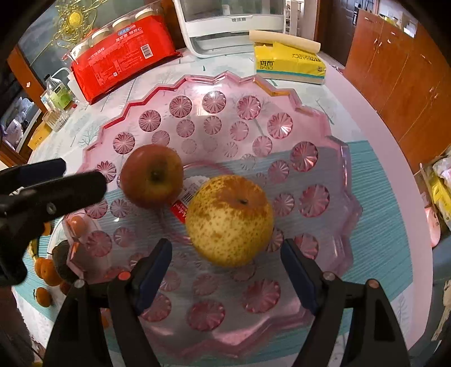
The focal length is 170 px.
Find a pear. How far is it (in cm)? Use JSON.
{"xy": [230, 220], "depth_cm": 10.2}
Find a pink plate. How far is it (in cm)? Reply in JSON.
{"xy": [324, 135], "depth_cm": 12.7}
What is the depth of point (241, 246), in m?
0.10
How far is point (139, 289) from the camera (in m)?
0.06
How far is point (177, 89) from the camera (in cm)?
18.0
